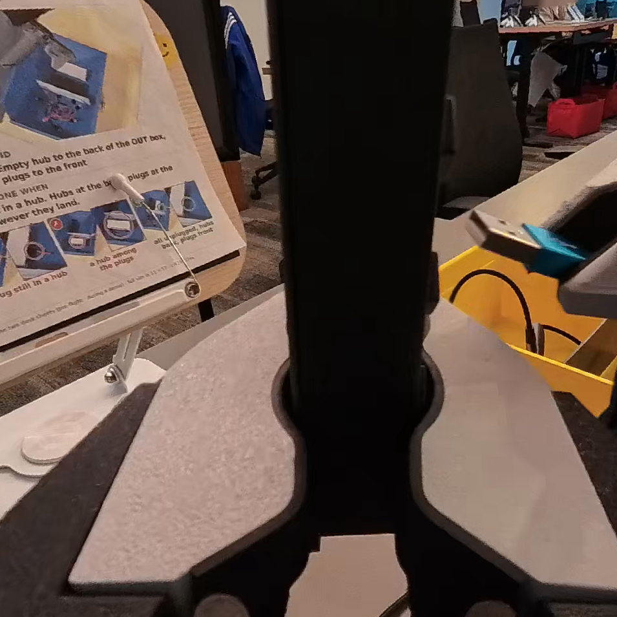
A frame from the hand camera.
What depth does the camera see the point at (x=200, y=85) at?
92.4 cm
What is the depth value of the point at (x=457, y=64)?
139.2 cm
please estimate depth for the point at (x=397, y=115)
6.3 cm
